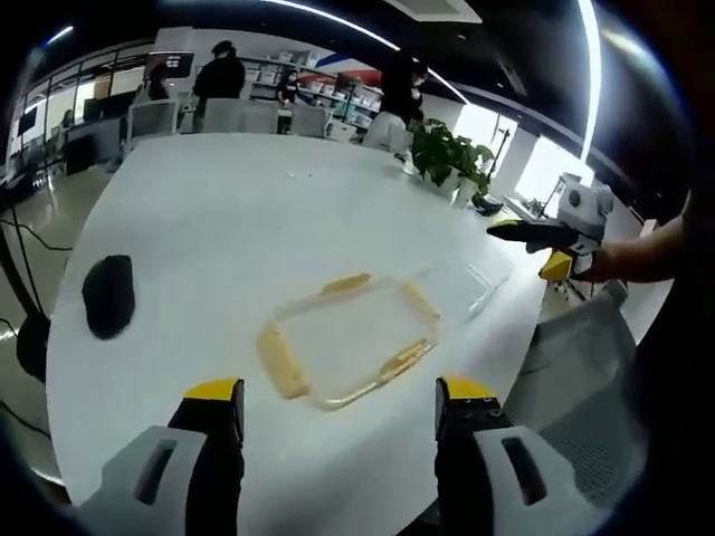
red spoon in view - nope
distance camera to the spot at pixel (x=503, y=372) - 24 centimeters
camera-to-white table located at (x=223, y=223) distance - 30 centimeters
